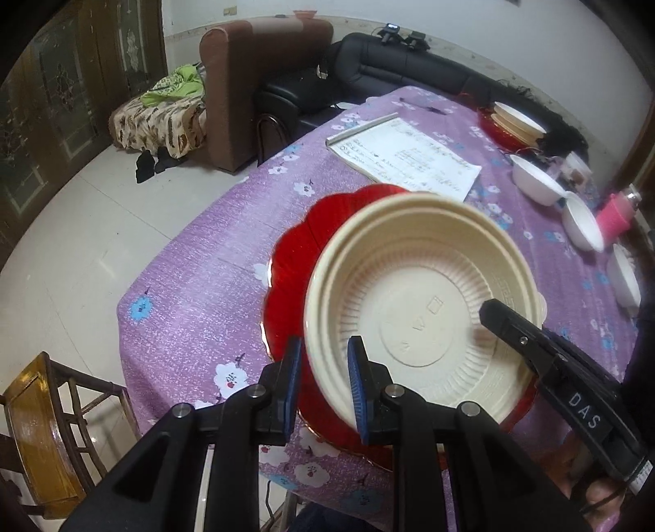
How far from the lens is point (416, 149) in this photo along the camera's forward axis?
30.6 centimetres

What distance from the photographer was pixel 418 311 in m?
0.142

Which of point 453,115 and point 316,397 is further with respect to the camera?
point 453,115

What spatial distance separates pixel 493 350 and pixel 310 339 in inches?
4.43

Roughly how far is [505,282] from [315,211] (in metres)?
0.133

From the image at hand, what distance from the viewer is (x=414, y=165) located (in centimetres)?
28.4

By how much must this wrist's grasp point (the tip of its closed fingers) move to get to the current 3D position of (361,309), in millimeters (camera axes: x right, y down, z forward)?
(20, -17, 5)

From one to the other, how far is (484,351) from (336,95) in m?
1.485

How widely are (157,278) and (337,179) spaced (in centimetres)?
19.2

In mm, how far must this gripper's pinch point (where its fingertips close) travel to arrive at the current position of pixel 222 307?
74

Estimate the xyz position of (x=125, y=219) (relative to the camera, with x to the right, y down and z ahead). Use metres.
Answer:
(-1.189, -0.343, 1.133)

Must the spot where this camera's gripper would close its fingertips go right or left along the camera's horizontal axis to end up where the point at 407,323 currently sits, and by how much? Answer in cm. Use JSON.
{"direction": "right", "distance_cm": 4.8}

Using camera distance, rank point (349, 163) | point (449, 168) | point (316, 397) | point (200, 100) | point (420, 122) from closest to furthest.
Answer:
point (316, 397), point (349, 163), point (449, 168), point (420, 122), point (200, 100)

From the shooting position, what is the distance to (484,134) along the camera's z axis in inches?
16.81

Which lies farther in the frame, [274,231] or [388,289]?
[274,231]

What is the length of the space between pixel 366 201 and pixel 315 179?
0.084m

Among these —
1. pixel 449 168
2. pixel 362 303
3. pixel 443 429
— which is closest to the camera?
pixel 443 429

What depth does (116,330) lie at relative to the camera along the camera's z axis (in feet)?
2.691

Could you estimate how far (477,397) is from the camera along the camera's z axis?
10.8cm

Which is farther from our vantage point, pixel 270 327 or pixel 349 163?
pixel 349 163

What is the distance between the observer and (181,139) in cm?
116.5

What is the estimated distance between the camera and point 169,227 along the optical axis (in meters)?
1.126

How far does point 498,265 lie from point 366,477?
0.152m

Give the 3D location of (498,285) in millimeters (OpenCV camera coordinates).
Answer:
(111, 5, 134)

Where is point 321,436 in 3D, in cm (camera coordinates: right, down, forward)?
(-0.1, 7.1, 9.6)

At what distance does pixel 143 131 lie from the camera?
123.8 cm

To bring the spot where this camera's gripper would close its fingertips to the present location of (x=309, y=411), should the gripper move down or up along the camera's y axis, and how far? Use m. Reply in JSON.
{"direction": "down", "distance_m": 0.026}
